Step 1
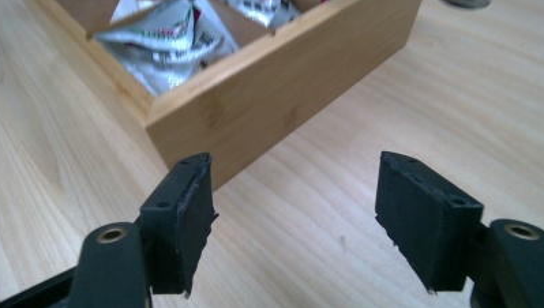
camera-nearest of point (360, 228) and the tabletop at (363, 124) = Point (360, 228).
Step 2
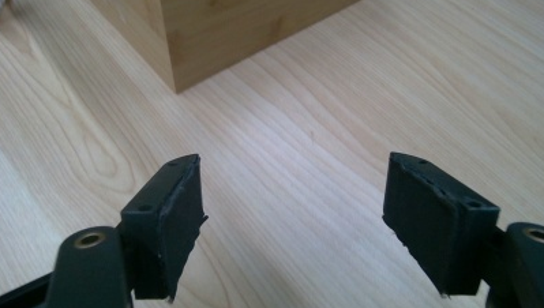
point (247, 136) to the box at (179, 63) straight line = 5.7 cm.
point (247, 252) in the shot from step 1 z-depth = 16.0 cm.
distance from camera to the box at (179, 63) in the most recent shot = 16.6 cm.
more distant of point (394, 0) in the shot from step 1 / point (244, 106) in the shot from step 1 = Point (394, 0) in the shot from step 1.
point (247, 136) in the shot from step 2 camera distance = 17.9 cm.
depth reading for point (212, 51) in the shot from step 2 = 17.9 cm.
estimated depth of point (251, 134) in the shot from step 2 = 18.0 cm.
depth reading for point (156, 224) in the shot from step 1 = 6.8 cm.
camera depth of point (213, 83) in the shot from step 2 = 19.4 cm.
